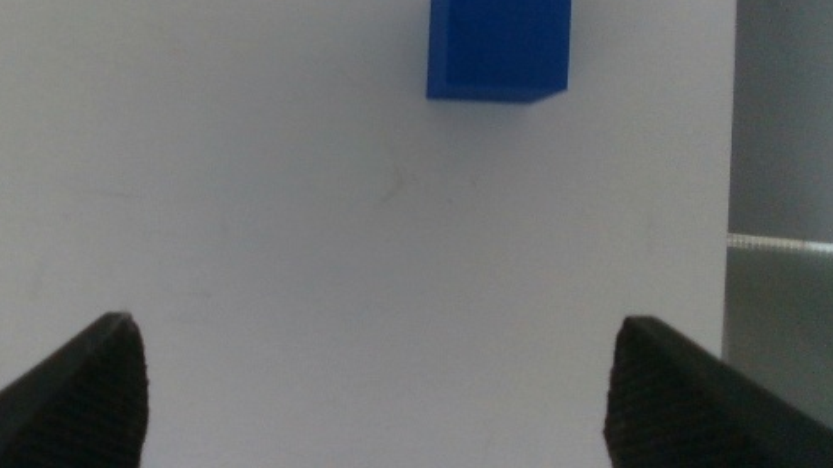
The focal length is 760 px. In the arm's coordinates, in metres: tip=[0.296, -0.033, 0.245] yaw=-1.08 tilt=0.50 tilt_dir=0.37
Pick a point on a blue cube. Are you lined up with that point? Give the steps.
Blue cube: at (500, 32)
Spot straight below the gripper: (322, 313)
Error right in the image ≈ 0.067 m
Error up in the image ≈ 0.110 m
Image right, in the arm's axes = (cos(yaw), sin(yaw)) = (cos(-1.08), sin(-1.08)) = (0.471, -0.882)
Image up, in the arm's axes = (-sin(yaw), cos(yaw)) = (0.882, 0.471)
Move = error right · image right + error up · image up = 0.067 · (0.471, -0.882) + 0.110 · (0.882, 0.471) = (0.129, -0.007) m
Target = tip + move = (0.296, -0.033) + (0.129, -0.007) = (0.425, -0.040) m
Length of the move = √(0.129² + (-0.007)²) = 0.129 m
Lined up (within 0.02 m)? 0.129 ≥ 0.02, so no
